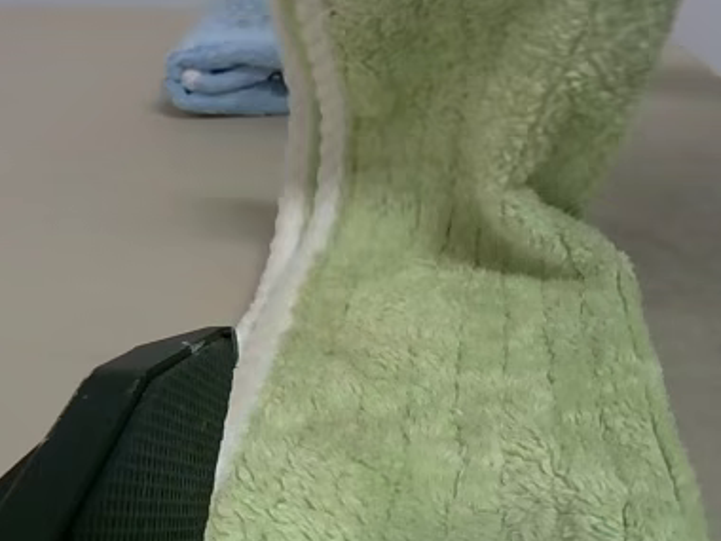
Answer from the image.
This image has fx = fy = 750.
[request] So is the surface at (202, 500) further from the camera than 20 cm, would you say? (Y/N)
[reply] N.
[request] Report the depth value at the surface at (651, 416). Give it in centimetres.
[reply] It's about 17.0 cm away.
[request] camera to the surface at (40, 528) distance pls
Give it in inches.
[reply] Its depth is about 2.4 in.
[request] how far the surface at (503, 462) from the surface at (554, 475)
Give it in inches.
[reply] I'd say 0.4 in.
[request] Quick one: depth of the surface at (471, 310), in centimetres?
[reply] The depth is 20.7 cm.
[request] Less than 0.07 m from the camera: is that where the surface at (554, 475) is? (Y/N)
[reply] N.
